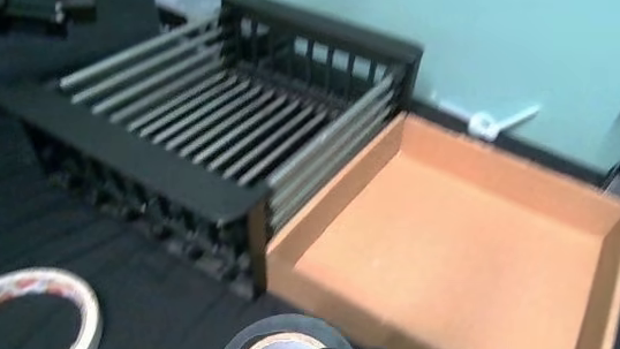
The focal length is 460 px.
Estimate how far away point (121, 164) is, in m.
0.26
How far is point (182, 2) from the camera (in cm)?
52.8
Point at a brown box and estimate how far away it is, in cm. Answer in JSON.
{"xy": [455, 256], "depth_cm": 34.0}
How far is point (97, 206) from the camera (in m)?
0.35
